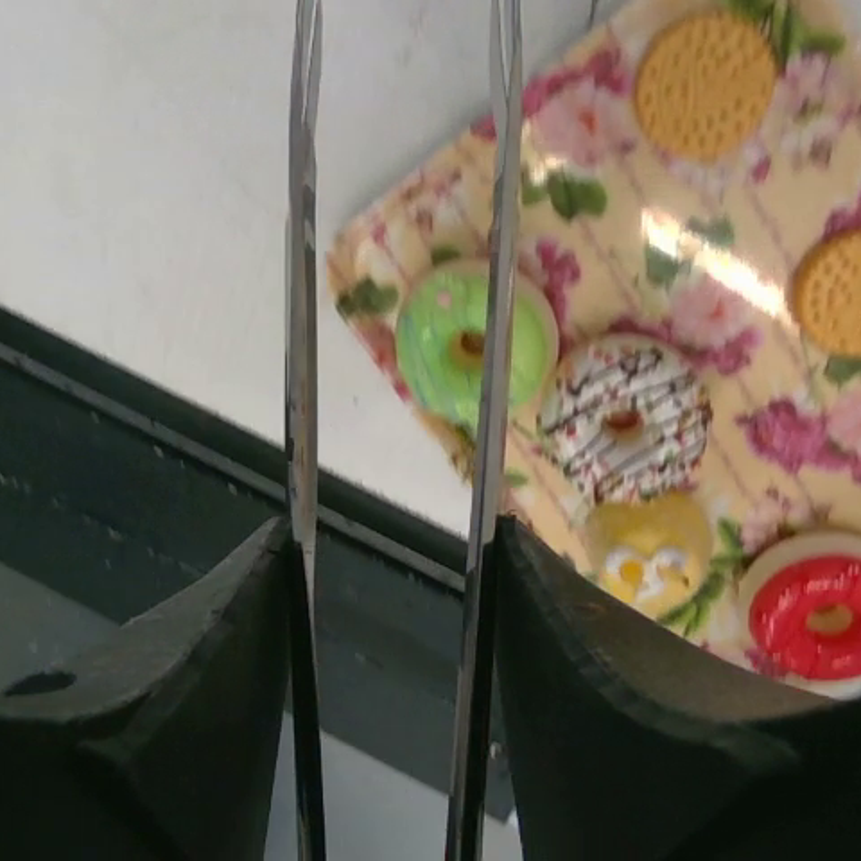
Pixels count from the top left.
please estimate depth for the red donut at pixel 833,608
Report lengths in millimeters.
332mm
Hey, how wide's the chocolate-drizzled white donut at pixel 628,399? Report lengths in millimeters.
66mm
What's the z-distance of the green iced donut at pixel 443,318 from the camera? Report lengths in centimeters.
31.4cm
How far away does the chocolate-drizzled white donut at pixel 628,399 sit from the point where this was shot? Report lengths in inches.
12.1in
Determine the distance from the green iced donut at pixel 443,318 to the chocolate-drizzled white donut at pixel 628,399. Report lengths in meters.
0.080m
